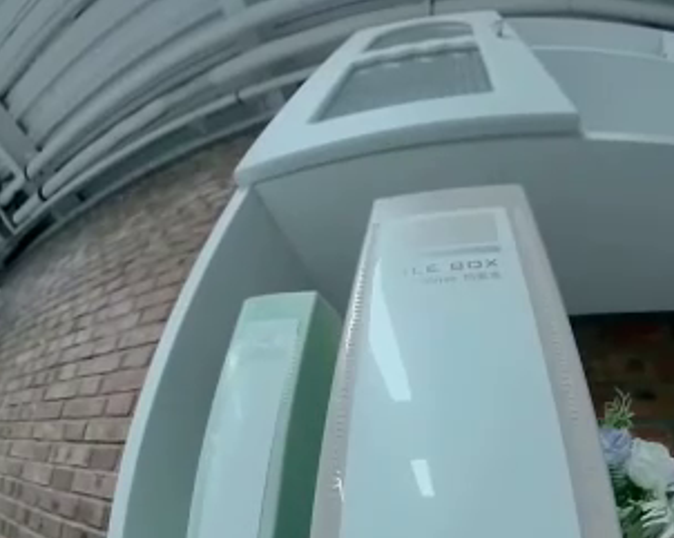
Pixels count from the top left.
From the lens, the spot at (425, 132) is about 27 centimetres away.
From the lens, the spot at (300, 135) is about 34 centimetres away.
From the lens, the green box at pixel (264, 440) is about 11 centimetres away.
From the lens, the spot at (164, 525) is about 17 centimetres away.
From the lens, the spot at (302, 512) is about 10 centimetres away.
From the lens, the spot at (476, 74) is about 35 centimetres away.
